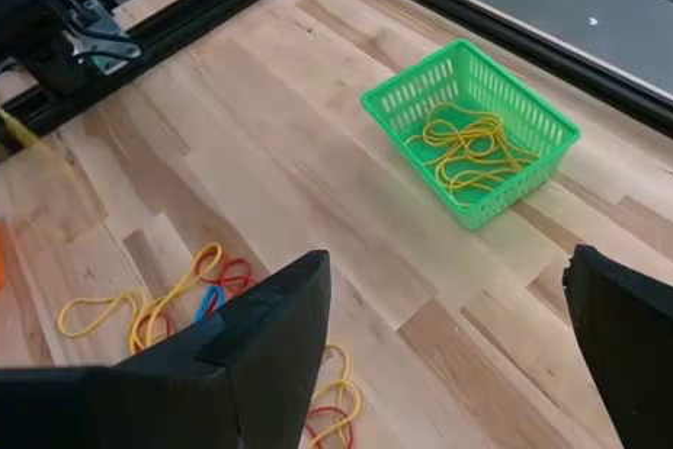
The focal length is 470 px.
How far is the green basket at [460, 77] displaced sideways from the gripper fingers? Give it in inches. 1.5 in to the right
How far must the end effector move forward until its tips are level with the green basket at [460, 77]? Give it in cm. about 35.7 cm
